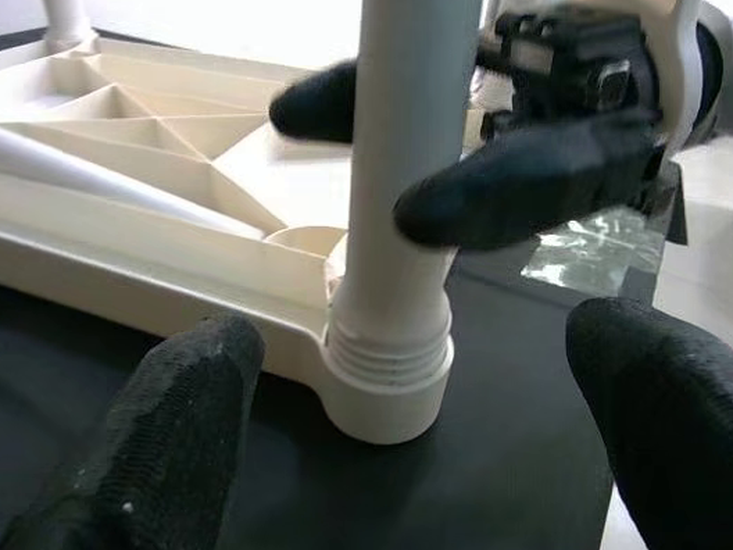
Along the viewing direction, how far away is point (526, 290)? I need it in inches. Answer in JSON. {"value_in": 14.3}
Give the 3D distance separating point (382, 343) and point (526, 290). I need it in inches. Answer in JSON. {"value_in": 6.6}
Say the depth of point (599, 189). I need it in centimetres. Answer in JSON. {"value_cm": 15.5}
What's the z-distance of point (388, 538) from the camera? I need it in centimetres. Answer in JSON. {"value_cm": 22.0}
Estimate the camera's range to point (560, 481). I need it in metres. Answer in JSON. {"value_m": 0.244}
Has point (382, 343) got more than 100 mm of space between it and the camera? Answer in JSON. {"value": true}
